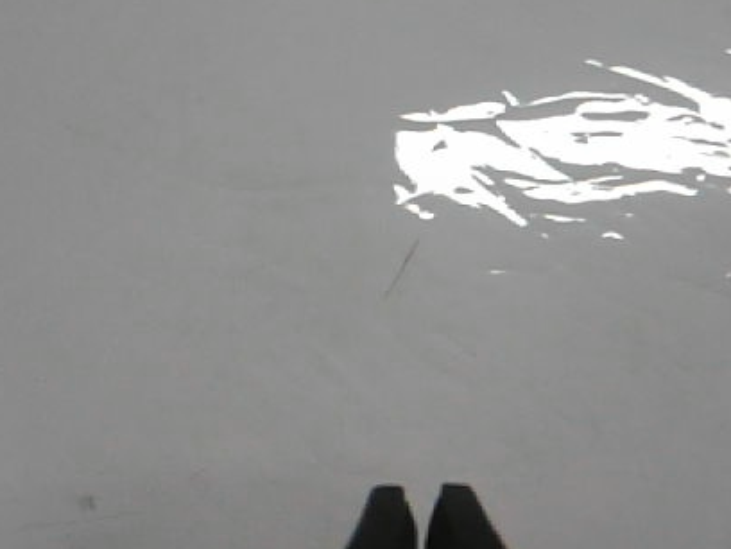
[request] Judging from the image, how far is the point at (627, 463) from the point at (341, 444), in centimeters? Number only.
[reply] 6.2
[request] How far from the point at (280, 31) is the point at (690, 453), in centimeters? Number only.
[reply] 14.2
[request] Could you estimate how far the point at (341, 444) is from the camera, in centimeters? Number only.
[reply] 19.4
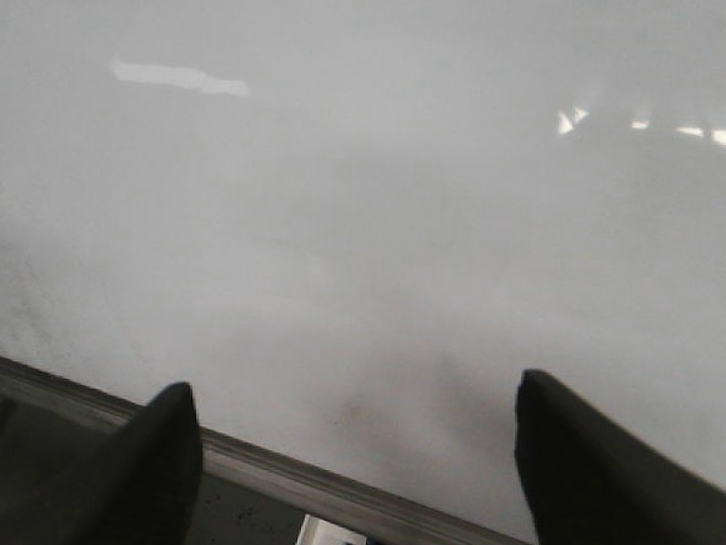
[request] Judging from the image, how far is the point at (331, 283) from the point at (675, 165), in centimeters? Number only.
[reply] 10.9
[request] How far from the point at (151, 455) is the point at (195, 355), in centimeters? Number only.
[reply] 16.0
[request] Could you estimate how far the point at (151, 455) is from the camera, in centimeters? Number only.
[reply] 8.9
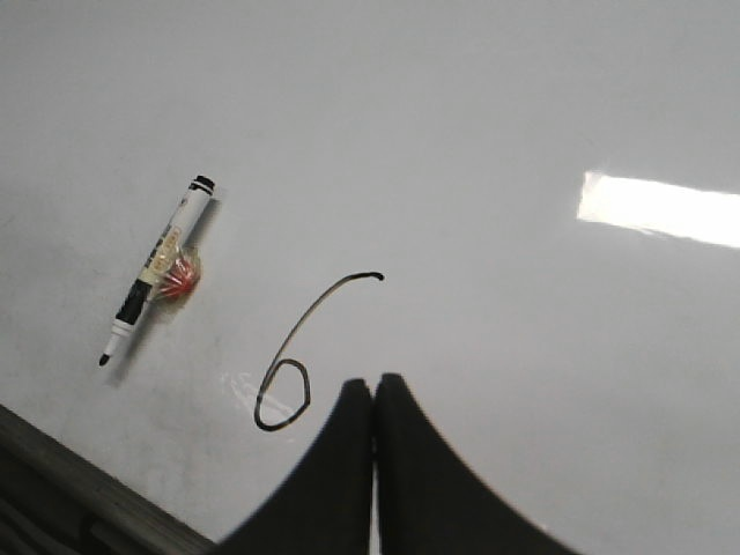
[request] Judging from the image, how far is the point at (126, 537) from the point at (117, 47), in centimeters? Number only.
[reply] 42.2
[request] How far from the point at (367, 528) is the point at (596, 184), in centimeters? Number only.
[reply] 27.3
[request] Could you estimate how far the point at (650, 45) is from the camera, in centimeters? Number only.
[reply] 32.4
